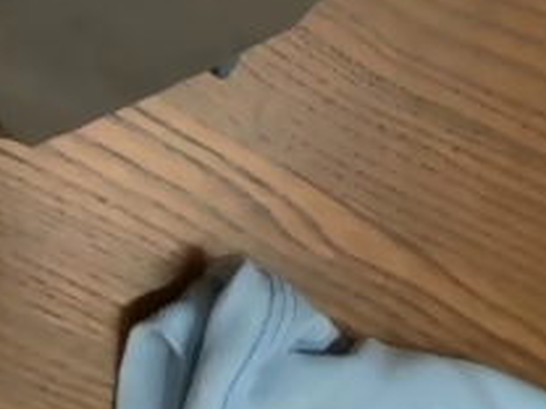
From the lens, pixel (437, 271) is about 28.9 centimetres away.
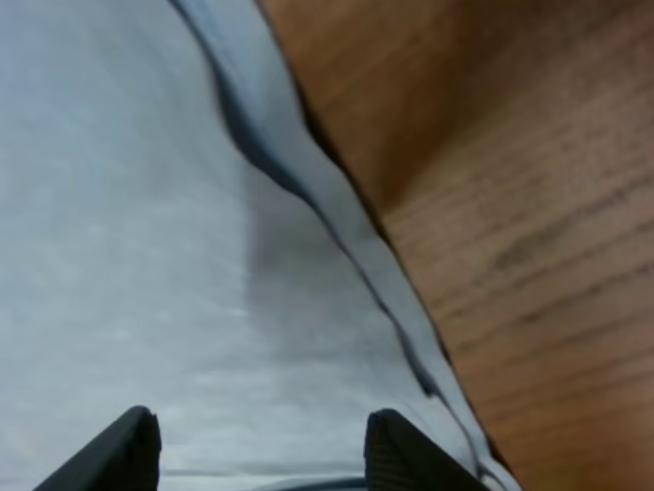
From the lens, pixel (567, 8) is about 8.1 centimetres away.
